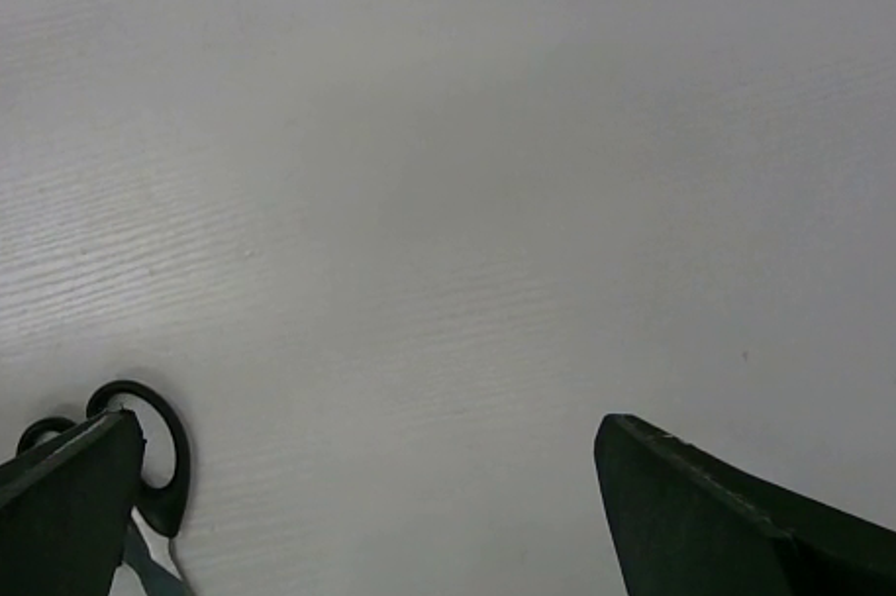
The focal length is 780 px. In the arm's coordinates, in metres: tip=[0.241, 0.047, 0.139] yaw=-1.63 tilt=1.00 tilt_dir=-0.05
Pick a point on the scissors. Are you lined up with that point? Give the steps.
Scissors: at (159, 510)
Going straight down, the gripper lands at: (380, 430)
Offset right in the picture ~ -0.080 m
Offset up in the picture ~ -0.029 m
Picture right, in the arm's axes = (cos(yaw), sin(yaw)) = (cos(-1.63), sin(-1.63)) = (-0.059, -0.998)
Picture up, in the arm's axes = (-sin(yaw), cos(yaw)) = (0.998, -0.059)
Move = offset right * picture right + offset up * picture up = -0.080 * (-0.059, -0.998) + (-0.029) * (0.998, -0.059) = (-0.024, 0.082) m
Goal = tip + move = (0.241, 0.047) + (-0.024, 0.082) = (0.217, 0.129) m
Distance to move = sqrt((-0.024)**2 + 0.082**2) = 0.085 m
Lined up (within 0.02 m)? 0.085 >= 0.02, so no
